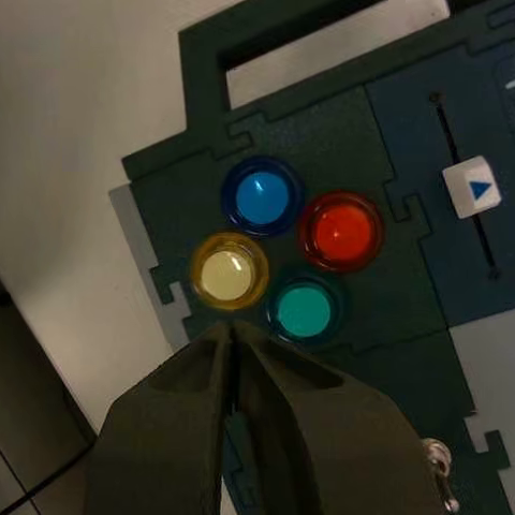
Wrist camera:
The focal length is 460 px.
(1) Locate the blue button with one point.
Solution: <262, 199>
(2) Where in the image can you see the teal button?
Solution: <304, 310>
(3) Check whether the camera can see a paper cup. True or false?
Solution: False.
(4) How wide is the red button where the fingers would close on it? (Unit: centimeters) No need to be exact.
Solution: 3
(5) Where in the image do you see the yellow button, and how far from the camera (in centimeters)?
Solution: <227, 275>, 19 cm
